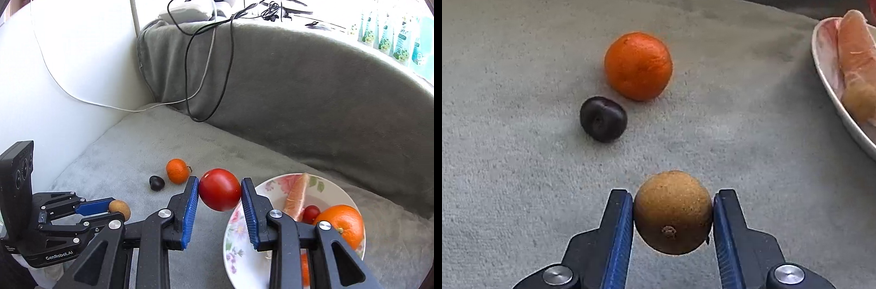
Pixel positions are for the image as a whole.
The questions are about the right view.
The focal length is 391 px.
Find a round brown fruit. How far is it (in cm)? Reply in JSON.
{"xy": [673, 212], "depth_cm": 11.0}
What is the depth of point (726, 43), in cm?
27.4
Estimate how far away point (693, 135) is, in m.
0.210
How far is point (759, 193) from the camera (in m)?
0.193
